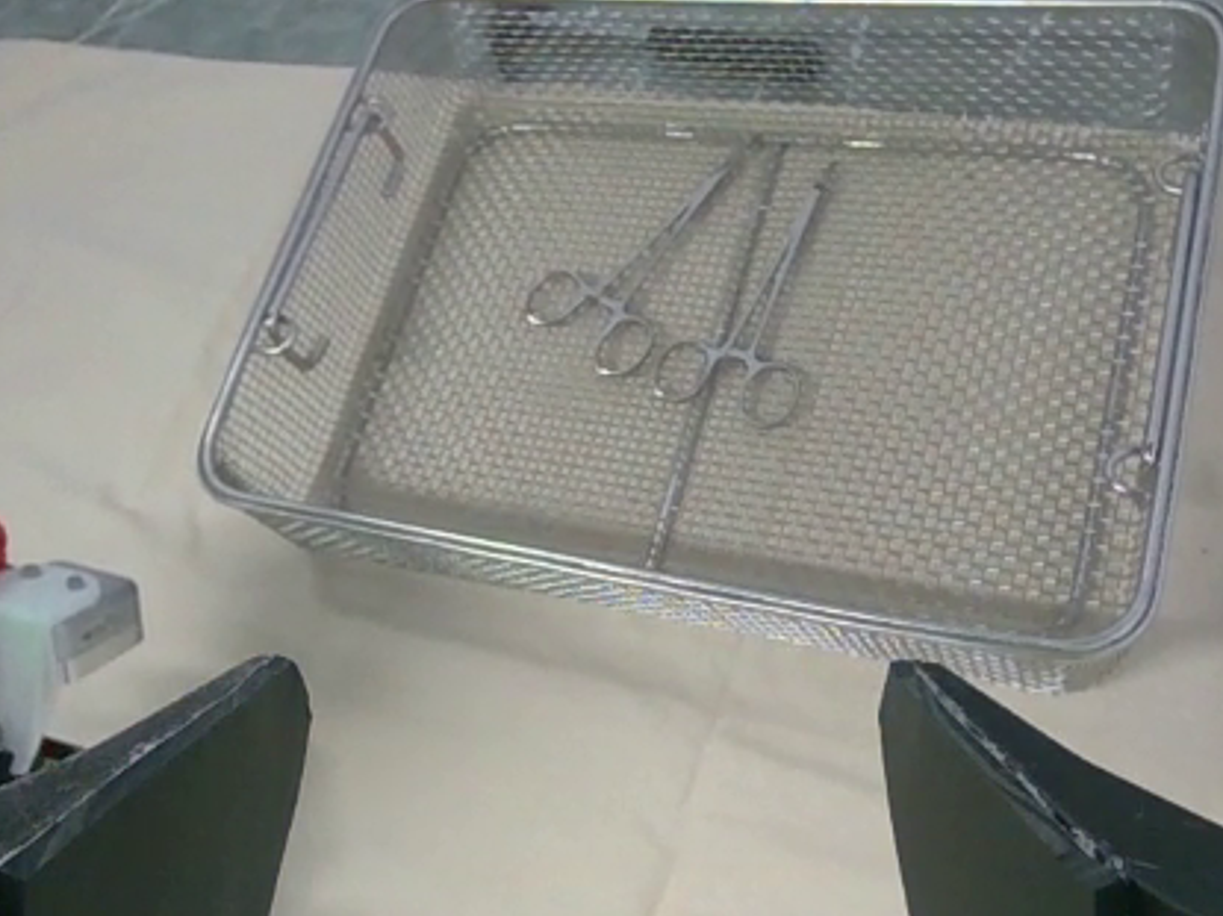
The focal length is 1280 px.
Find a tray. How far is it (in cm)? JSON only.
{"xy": [926, 525], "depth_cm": 46.8}
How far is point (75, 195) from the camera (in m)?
0.668
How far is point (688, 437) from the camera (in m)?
0.511
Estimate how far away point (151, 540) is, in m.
0.566
